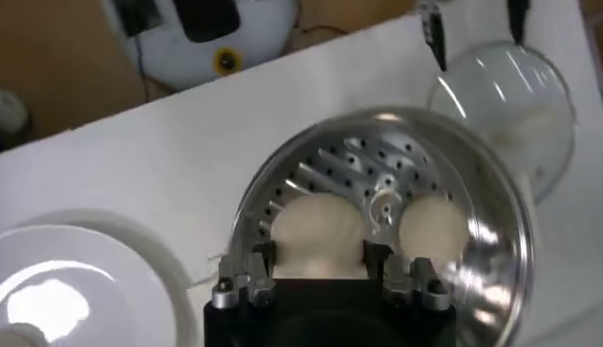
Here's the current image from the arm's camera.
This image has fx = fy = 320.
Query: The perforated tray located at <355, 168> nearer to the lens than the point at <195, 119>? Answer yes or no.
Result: yes
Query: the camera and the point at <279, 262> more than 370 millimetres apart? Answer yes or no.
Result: no
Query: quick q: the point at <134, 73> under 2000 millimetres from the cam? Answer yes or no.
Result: yes
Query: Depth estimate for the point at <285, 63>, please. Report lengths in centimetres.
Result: 48.4 centimetres
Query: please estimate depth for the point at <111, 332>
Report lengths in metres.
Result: 0.458 metres
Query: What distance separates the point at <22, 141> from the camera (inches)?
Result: 45.7 inches
